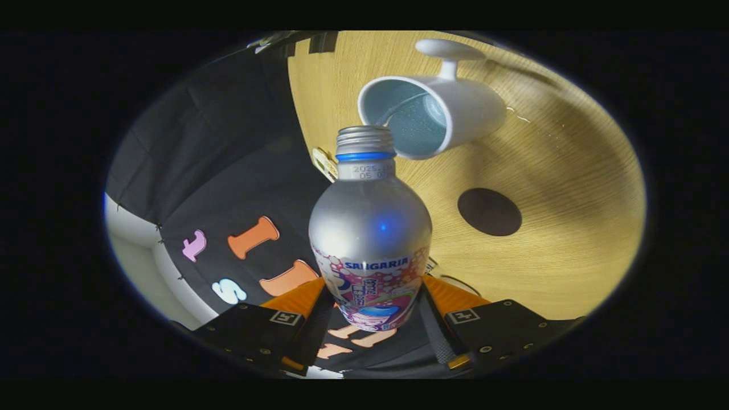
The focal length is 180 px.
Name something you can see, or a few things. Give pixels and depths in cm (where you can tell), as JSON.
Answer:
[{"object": "light wooden tabletop", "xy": [569, 199]}, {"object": "coaster", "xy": [489, 211]}, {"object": "bottle", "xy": [370, 228], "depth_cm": 7.0}, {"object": "black cloth wall", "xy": [228, 171]}, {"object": "cup", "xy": [438, 117]}]

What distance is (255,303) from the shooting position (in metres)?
0.501
